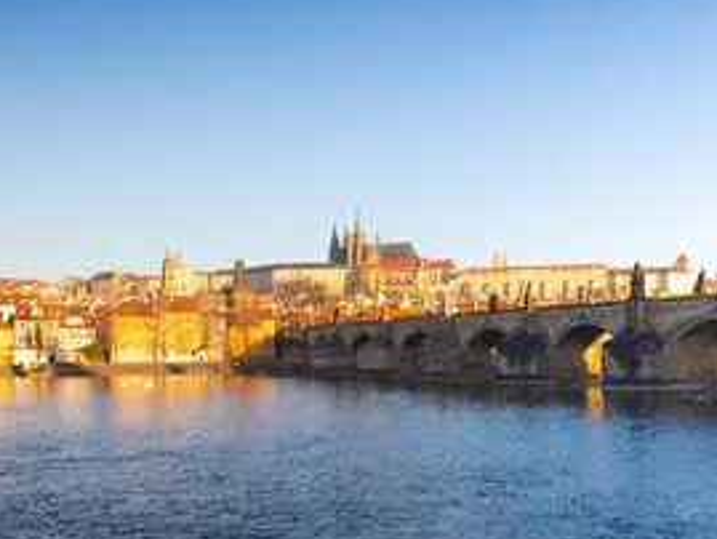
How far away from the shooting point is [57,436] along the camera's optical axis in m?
50.2

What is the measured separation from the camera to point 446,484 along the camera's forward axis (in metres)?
31.8

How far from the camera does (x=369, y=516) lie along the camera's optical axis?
26.3m

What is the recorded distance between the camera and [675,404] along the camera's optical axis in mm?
61384

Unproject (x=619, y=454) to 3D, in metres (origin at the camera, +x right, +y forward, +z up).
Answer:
(10.04, 37.92, -7.14)

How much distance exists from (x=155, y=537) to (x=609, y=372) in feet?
179

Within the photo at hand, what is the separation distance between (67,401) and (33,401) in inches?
97.7

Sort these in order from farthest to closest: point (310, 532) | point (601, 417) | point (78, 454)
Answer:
point (601, 417) → point (78, 454) → point (310, 532)

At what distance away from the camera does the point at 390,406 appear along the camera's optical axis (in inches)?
2634

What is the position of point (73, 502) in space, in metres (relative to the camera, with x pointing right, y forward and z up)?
(-8.09, 29.65, -6.71)

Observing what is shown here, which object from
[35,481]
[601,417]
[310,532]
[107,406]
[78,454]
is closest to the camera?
[310,532]

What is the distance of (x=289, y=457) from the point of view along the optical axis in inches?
1568

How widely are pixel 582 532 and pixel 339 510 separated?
6.94 meters

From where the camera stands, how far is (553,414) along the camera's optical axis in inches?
2276

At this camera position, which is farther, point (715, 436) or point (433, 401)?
point (433, 401)

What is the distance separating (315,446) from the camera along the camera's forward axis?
4354 cm

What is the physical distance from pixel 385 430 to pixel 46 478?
764 inches

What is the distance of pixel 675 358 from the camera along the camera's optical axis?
234ft

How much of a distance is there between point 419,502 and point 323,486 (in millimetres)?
4394

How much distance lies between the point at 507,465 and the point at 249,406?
35.9 meters

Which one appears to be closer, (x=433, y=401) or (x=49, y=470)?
(x=49, y=470)

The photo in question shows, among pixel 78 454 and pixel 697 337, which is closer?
pixel 78 454

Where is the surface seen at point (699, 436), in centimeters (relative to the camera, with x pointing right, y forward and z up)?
(1510, 4340, -740)
